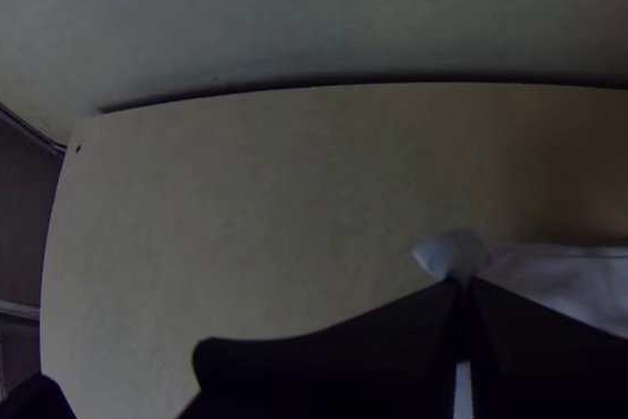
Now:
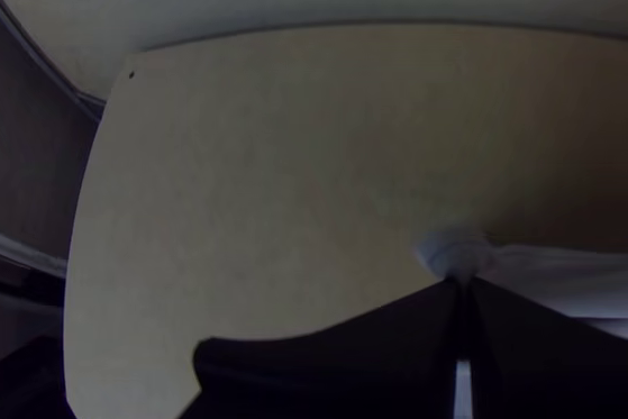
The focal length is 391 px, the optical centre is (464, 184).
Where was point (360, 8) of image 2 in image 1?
[331, 55]
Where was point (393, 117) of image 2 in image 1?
[374, 257]
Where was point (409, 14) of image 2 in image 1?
[406, 60]
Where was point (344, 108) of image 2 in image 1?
[302, 236]
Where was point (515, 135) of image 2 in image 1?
[567, 287]
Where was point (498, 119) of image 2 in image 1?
[541, 260]
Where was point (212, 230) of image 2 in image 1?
[160, 387]
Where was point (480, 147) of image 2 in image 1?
hidden
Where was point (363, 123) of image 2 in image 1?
[329, 264]
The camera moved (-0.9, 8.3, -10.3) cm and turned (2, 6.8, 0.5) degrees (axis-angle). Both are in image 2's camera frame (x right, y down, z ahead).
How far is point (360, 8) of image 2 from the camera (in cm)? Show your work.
Same point in image 1: (331, 55)
Lens distortion: too large to triangulate
Depth by eye ≈ 28.9 cm
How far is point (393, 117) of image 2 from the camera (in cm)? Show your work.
Same point in image 1: (374, 257)
Lens distortion: small
Corrected for the turn = (374, 257) rotated by (-2, -6.8, -0.5) degrees = (323, 275)
Shift in y = 275 − 117 = 158 px
Pixels from centre = 275 − 184 = 91 px
Depth = (focal length × move down − pixels from centre × move ahead) ÷ shift = (391 × 8.3 − 91 × (-10.3)) ÷ 158 = (3245.3 − (-937.3)) ÷ 158 = 4182.6 ÷ 158 = 26.5 cm
